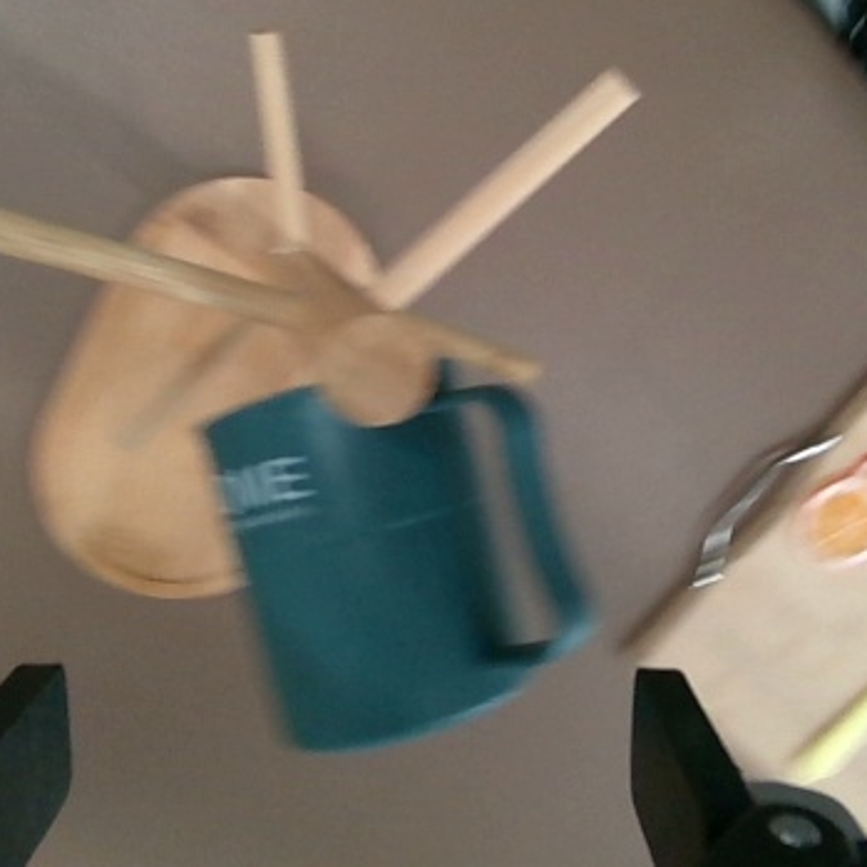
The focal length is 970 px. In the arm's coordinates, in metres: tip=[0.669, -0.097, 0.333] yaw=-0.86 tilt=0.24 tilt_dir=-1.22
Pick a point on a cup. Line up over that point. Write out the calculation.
Cup: at (361, 525)
Where the gripper would land: (290, 537)
Error right in the picture ≈ 0.017 m
Error up in the picture ≈ 0.003 m
Picture right, in the arm's axes = (cos(yaw), sin(yaw)) = (cos(-0.86), sin(-0.86)) = (0.652, -0.758)
Picture up, in the arm's axes = (-sin(yaw), cos(yaw)) = (0.758, 0.652)
Move = error right × picture right + error up × picture up = 0.017 × (0.652, -0.758) + 0.003 × (0.758, 0.652) = (0.013, -0.011) m
Goal = tip + move = (0.669, -0.097) + (0.013, -0.011) = (0.682, -0.108) m
Distance to move = √(0.013² + (-0.011)²) = 0.017 m
Lined up before moving (within 0.02 m)? 0.017 < 0.02, so yes
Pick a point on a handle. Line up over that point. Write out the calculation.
Handle: at (493, 398)
Where the gripper would land: (290, 537)
Error right in the picture ≈ 0.055 m
Error up in the picture ≈ 0.035 m
Picture right, in the arm's axes = (cos(yaw), sin(yaw)) = (cos(-0.86), sin(-0.86)) = (0.652, -0.758)
Picture up, in the arm's axes = (-sin(yaw), cos(yaw)) = (0.758, 0.652)
Move = error right × picture right + error up × picture up = 0.055 × (0.652, -0.758) + 0.035 × (0.758, 0.652) = (0.062, -0.019) m
Goal = tip + move = (0.669, -0.097) + (0.062, -0.019) = (0.731, -0.116) m
Distance to move = √(0.062² + (-0.019)²) = 0.065 m
Lined up before moving (within 0.02 m)? 0.065 ≥ 0.02, so no
